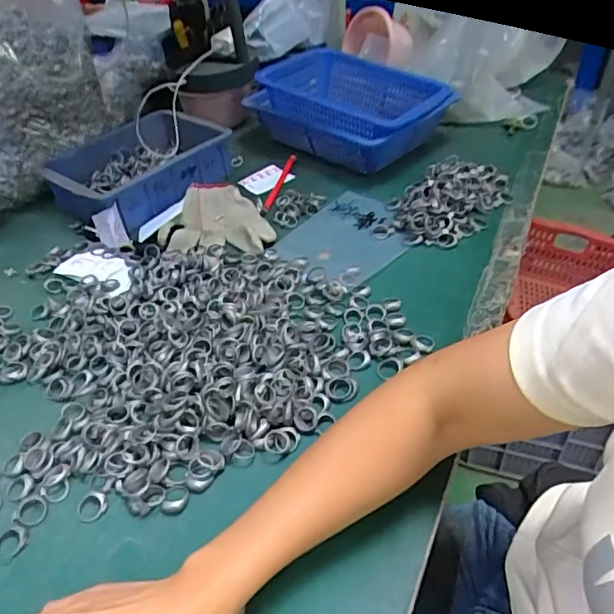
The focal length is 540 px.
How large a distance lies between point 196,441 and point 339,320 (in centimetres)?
19.7

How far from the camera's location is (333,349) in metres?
0.547

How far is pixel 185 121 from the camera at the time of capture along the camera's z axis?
0.983 meters

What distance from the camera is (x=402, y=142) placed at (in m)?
0.815

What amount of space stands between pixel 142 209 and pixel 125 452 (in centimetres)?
41.5

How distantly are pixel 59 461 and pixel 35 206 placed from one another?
1.789 feet

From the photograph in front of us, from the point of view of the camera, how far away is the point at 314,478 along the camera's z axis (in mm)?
364

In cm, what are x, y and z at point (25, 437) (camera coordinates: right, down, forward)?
(-25.0, 11.6, 48.4)

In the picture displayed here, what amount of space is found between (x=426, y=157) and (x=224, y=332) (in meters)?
0.470

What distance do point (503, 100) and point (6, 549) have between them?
3.258 ft

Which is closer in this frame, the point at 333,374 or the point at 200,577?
the point at 200,577

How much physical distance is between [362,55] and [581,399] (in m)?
0.896

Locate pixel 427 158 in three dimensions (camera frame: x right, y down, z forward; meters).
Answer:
(0.185, -0.229, 0.837)

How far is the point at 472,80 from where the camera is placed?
906 mm

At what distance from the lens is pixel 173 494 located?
43.8 cm

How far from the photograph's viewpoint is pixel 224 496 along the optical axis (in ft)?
1.425

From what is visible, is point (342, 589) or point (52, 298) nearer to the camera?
point (342, 589)

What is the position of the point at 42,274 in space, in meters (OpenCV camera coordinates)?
(-0.343, -0.042, 0.706)

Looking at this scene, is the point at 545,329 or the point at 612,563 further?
the point at 545,329

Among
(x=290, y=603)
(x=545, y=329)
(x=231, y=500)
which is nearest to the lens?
(x=545, y=329)

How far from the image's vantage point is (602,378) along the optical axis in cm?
28.9

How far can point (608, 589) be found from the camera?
0.861ft

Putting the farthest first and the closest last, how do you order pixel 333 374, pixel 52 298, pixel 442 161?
pixel 442 161 → pixel 52 298 → pixel 333 374
